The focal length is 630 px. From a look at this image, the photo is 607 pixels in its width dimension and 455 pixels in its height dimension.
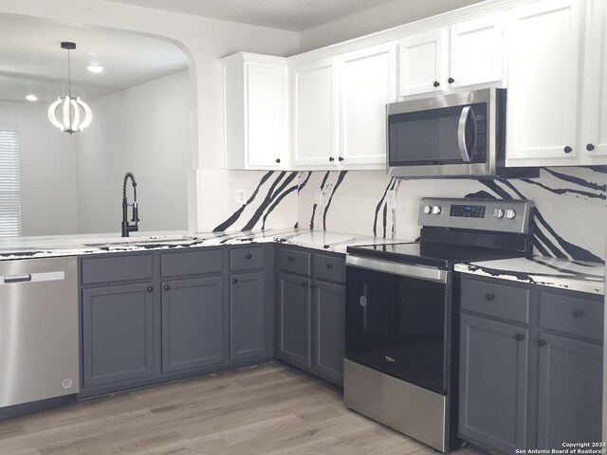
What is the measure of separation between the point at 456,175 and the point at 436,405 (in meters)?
1.10

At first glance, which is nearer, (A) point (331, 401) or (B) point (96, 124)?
(A) point (331, 401)

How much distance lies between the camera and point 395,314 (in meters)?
3.03

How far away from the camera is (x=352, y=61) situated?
3799mm

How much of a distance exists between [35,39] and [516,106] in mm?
4193

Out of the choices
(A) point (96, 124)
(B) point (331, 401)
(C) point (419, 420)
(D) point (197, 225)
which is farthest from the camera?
(A) point (96, 124)

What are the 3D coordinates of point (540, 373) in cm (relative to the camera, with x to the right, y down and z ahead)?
(93, 57, 247)

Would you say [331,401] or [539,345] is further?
[331,401]

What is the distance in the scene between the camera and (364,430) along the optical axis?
311 centimetres

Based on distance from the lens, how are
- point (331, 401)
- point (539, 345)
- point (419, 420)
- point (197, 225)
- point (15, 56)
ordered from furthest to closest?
point (15, 56), point (197, 225), point (331, 401), point (419, 420), point (539, 345)

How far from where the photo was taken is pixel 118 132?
8.34 metres

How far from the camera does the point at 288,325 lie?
13.2 feet

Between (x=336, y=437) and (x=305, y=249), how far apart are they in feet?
3.90

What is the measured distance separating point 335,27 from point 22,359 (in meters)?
2.91

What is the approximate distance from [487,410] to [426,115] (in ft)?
4.87

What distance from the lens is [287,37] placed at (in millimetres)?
4691

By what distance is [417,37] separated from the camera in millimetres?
3307

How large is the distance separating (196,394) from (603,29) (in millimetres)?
2763

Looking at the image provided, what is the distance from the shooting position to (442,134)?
316 cm

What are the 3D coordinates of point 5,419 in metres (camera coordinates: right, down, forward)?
(-1.56, 1.00, 3.27)

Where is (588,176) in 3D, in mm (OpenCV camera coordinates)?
(1285, -229, 2818)

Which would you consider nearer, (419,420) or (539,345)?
(539,345)

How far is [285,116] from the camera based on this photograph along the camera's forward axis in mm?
4379
